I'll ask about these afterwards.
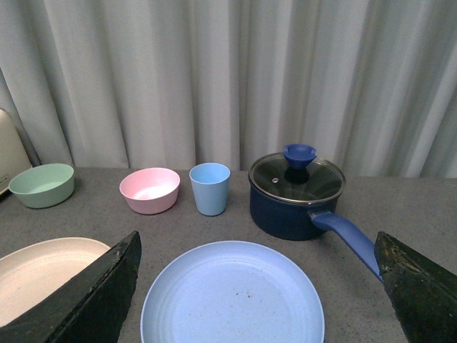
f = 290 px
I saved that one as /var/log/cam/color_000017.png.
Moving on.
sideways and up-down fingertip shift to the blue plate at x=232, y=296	left by 0 cm, down by 28 cm
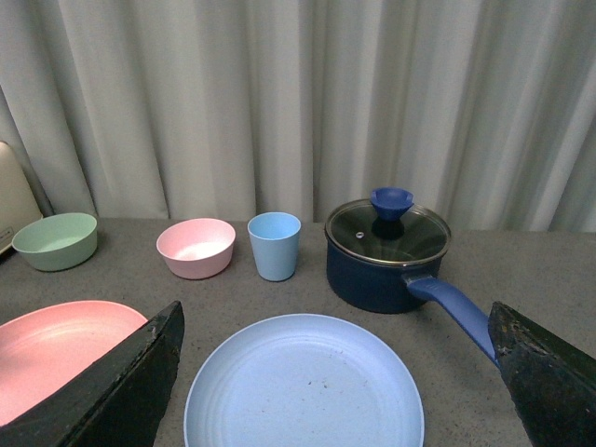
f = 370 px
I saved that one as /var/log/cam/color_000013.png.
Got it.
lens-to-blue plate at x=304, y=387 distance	40 cm
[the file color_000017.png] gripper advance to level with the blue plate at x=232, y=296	18 cm
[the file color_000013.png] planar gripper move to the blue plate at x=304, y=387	left by 0 cm, down by 28 cm
